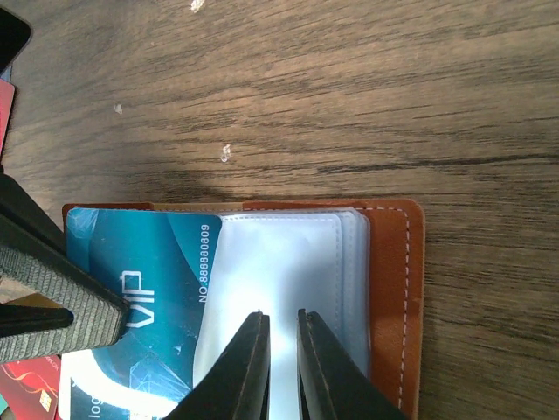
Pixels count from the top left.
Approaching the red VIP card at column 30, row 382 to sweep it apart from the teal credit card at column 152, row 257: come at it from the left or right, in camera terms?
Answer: Right.
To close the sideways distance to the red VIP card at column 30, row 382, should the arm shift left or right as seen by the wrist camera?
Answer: Left.
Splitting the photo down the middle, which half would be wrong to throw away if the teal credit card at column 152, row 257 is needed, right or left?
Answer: Left.
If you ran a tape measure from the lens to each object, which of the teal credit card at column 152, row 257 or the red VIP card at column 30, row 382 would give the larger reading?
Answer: The red VIP card.
